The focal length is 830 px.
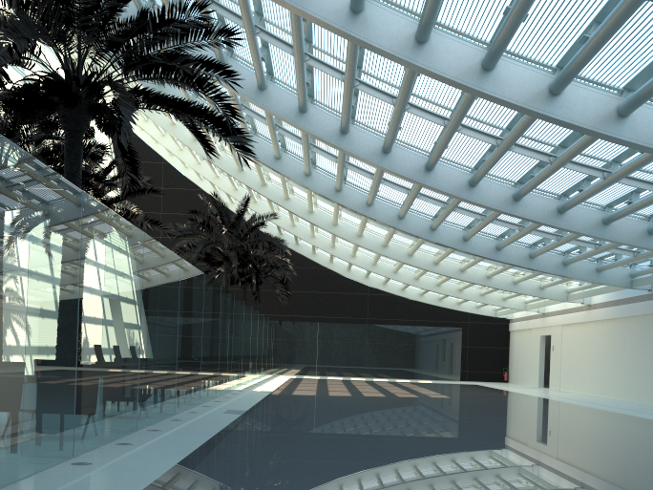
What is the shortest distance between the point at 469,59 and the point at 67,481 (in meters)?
7.69

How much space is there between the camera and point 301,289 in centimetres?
4207

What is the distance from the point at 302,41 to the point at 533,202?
20.8 feet

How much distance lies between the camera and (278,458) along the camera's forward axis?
8.95 m

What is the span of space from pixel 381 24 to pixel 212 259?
67.2ft

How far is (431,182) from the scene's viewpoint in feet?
57.3

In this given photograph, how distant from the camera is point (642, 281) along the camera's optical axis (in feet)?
74.2

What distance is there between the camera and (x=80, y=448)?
8.29 metres

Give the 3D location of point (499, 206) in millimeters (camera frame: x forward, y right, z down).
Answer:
(17432, 3580, -764)

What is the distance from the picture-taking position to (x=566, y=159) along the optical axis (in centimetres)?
1390

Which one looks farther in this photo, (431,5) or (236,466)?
(431,5)

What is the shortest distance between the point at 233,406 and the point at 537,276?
51.4 feet

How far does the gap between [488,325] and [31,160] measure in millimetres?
36838

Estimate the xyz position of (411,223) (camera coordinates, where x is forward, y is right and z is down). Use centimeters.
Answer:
(2353, 239, -58)

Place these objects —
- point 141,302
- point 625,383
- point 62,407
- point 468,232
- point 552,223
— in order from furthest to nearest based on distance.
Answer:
point 625,383
point 468,232
point 552,223
point 141,302
point 62,407

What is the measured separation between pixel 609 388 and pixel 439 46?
18.7 meters

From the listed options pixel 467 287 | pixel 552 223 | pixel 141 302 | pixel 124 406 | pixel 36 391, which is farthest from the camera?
pixel 467 287

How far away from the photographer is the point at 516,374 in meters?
39.8

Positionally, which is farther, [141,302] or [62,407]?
[141,302]

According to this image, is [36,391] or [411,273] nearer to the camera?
[36,391]

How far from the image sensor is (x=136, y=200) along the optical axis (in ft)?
140

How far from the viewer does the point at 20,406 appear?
21.7 ft

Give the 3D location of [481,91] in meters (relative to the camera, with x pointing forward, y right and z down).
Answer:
(11.45, 2.07, -2.02)
